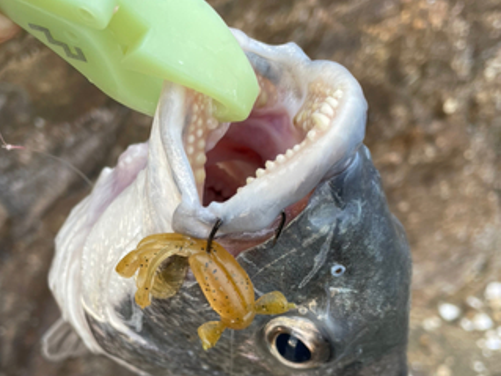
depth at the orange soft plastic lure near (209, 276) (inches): 6.8
